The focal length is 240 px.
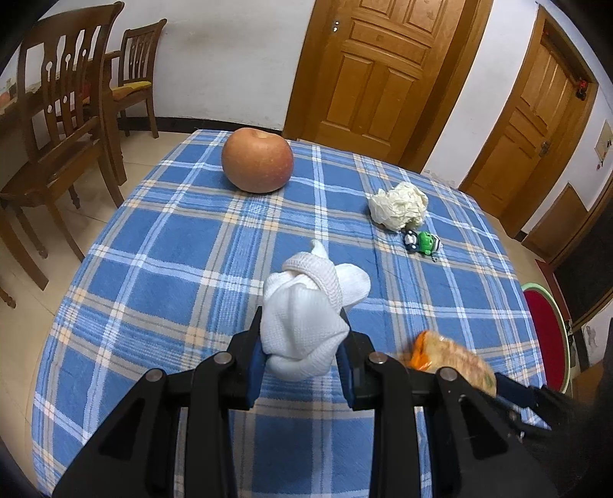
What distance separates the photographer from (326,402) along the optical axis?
5.05 inches

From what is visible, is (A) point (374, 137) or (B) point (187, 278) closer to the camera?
(B) point (187, 278)

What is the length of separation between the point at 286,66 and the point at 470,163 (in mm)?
1386

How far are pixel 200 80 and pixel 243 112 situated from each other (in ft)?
1.302

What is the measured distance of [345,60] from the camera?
114.1 cm

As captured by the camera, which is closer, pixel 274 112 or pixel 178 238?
pixel 178 238

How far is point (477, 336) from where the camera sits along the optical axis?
0.181m

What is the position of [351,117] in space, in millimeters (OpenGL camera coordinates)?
(340, 965, -1452)

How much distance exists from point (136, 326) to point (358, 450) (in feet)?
0.559

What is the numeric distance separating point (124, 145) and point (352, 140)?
1.744 meters

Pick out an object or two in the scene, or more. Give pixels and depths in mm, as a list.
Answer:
- apple (257, 159): 203 mm
- small green toy (421, 242): 229 mm
- crumpled paper ball (398, 204): 222 mm
- blue plaid table (161, 276): 158 mm
- balled white cloth (306, 313): 90 mm

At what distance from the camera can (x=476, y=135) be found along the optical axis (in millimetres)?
1114

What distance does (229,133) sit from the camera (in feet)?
1.087

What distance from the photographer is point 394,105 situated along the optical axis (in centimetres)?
131.1

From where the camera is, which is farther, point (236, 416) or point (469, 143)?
point (469, 143)

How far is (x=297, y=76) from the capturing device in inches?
43.01

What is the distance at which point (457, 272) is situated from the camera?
232 millimetres

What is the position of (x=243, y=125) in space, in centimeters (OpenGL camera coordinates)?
(-40.1, 85.8, -137.1)
